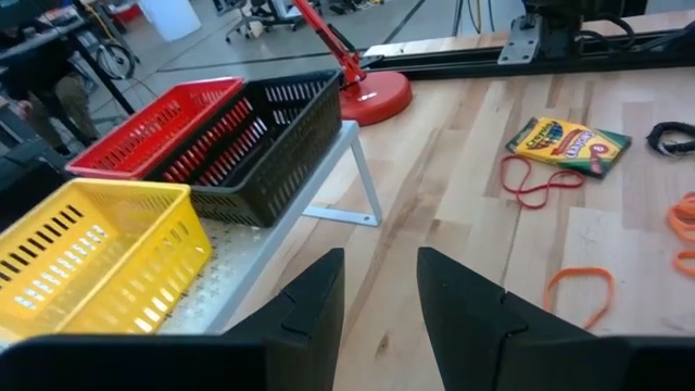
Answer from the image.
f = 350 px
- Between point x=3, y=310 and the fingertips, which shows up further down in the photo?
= point x=3, y=310
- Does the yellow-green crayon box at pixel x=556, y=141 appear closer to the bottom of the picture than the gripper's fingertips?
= no
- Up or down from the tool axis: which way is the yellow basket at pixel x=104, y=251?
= down
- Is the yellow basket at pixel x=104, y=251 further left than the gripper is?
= yes
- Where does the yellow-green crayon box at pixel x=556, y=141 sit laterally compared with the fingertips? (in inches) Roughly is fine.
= right 9
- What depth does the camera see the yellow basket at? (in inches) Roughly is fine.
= 12
